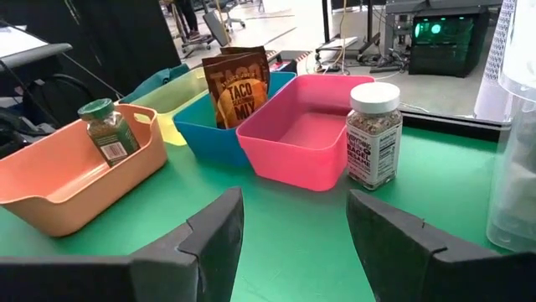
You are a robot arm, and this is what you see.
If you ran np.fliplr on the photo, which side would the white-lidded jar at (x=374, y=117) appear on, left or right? left
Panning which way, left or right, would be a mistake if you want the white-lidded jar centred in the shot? left
